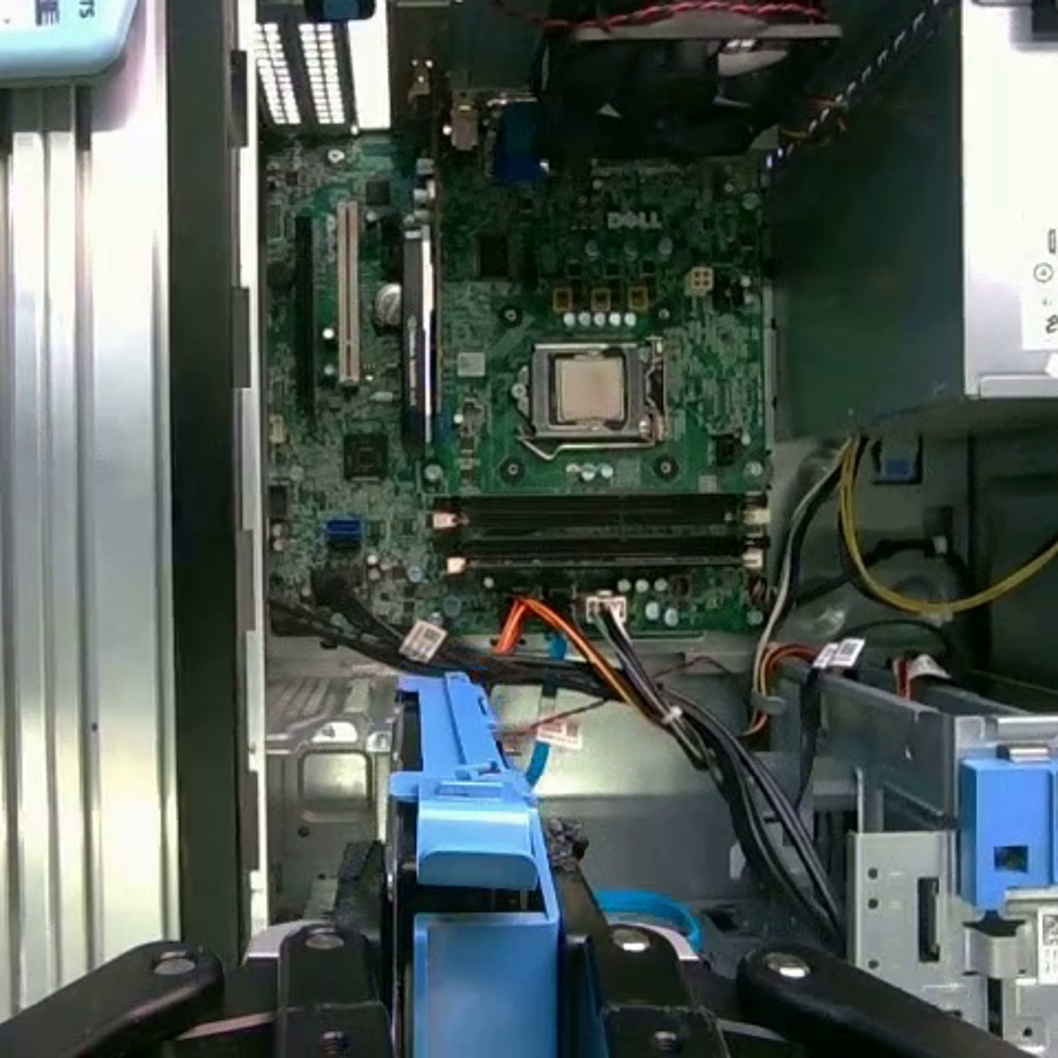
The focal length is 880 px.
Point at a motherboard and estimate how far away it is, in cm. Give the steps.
Position in the image: (519, 406)
Edge pixels: (512, 596), (518, 164)
Apparent span = sqrt((518 - 512)^2 + (596 - 164)^2) = 432 px
True span: about 20.8 cm
Distance from the camera = focal length * true span / apparent span = 880 * 20.8 / 432 = 42.4 cm
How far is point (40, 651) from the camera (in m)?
0.444
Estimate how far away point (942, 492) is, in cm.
43.5
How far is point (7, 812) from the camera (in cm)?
44.6
